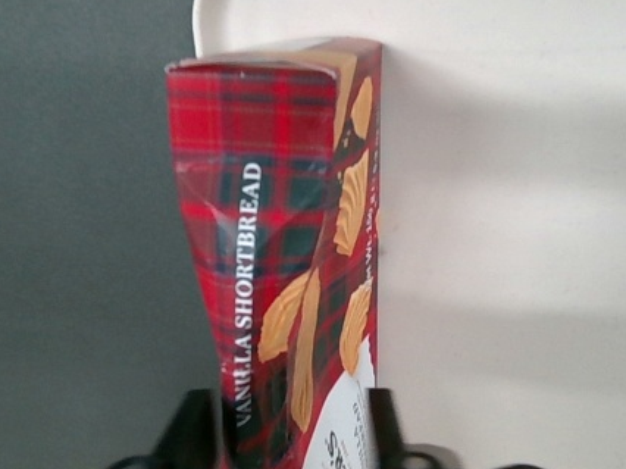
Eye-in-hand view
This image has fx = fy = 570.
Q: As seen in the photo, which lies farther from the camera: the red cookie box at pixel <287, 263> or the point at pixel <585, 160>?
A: the point at pixel <585, 160>
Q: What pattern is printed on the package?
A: Tartan plaid in red and dark green
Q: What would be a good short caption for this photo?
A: A box of vanilla shortbread between gripper fingers
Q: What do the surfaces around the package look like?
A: There is a plain dark grey area on the left and a smooth off-white surface with a rounded corner on the right.
